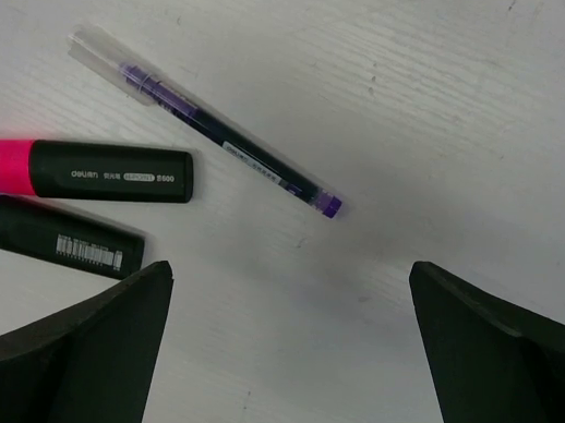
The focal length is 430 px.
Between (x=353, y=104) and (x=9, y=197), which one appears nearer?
(x=353, y=104)

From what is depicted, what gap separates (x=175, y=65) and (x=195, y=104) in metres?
0.019

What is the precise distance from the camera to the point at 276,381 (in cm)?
21.9

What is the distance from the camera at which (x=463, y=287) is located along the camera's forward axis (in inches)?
4.46

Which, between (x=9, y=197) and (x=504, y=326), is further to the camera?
(x=9, y=197)

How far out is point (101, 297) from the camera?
11.1cm

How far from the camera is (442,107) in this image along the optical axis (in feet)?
0.582

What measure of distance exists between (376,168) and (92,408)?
0.458ft

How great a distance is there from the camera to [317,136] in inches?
7.42

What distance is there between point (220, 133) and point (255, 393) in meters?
0.133

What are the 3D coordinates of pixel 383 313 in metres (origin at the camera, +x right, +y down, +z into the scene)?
(0.048, 0.048, 0.202)

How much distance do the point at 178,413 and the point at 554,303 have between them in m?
0.196

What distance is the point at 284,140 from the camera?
191mm

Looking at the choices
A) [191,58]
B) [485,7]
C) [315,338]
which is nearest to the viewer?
[485,7]

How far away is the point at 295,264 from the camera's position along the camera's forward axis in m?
0.203

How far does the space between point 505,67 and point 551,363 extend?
140mm

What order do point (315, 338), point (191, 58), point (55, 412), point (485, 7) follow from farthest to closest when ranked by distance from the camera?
point (315, 338) → point (191, 58) → point (485, 7) → point (55, 412)

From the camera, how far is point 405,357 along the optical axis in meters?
0.205

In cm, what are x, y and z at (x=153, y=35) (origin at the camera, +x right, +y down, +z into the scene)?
(-5.7, -7.8, 19.1)

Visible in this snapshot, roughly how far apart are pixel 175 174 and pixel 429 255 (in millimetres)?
120

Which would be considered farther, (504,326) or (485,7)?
(485,7)

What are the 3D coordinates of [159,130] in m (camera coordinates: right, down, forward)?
(-0.057, -0.038, 0.200)

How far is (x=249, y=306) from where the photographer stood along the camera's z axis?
21.2 centimetres
